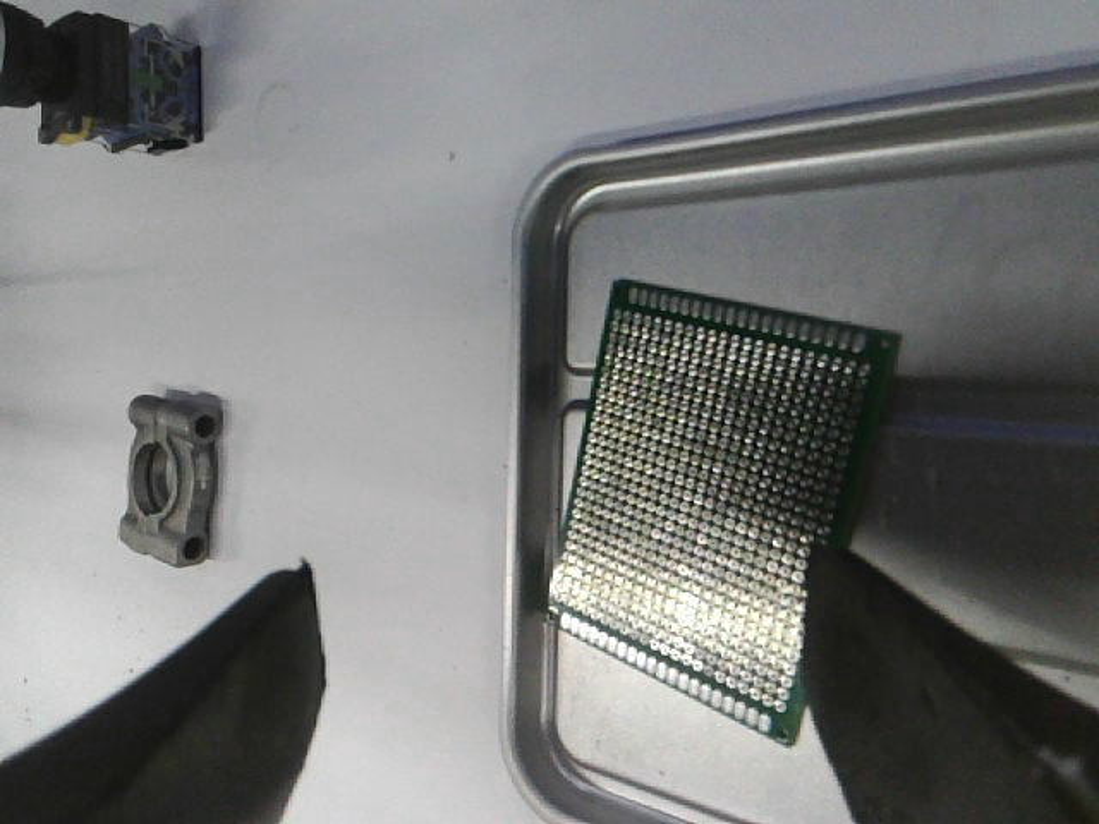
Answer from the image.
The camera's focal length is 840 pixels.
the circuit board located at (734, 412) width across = 2.3 inches
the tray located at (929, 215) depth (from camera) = 5.8 inches
